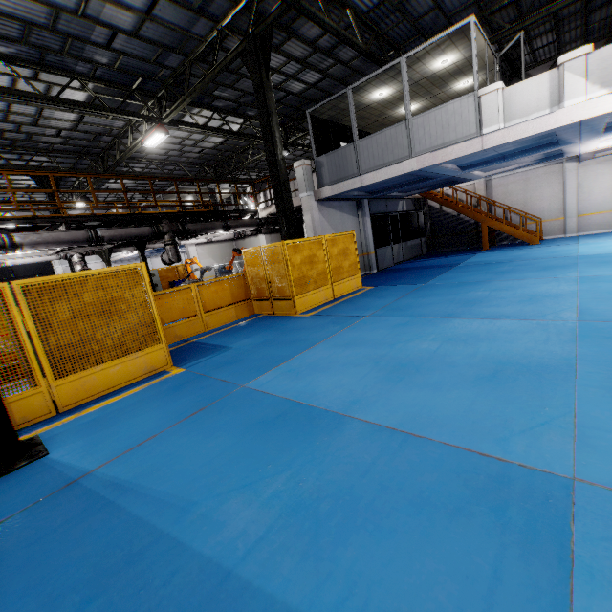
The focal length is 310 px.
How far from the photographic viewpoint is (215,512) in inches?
100

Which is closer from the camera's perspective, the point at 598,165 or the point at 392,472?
the point at 392,472

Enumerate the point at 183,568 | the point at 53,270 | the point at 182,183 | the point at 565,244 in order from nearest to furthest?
the point at 183,568
the point at 565,244
the point at 53,270
the point at 182,183

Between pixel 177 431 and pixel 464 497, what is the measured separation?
3.25m

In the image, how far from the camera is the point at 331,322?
25.6 ft

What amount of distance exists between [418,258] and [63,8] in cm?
1821

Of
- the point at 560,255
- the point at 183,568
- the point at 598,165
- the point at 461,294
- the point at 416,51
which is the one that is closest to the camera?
the point at 183,568

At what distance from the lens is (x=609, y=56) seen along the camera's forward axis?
6.91m

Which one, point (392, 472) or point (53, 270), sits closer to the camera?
point (392, 472)

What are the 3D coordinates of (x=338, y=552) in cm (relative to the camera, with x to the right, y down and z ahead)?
(21, 164, 204)

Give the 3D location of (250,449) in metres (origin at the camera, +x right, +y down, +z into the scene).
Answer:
(-0.60, 1.54, 3.27)

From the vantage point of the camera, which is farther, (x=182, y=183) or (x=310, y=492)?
(x=182, y=183)

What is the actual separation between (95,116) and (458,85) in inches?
607

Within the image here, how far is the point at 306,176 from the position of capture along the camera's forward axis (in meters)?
12.6

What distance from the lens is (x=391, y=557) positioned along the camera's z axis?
1.94 m

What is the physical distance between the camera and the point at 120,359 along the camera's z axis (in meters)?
5.84

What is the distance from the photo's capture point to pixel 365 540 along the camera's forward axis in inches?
81.9

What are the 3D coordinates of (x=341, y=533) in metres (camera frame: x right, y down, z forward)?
(0.25, 1.61, 2.16)

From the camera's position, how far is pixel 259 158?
19969 mm

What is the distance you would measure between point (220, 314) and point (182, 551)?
7869mm

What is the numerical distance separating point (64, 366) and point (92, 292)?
1.37 metres

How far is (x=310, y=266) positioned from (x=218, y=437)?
7.06m

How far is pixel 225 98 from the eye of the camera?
46.0 ft
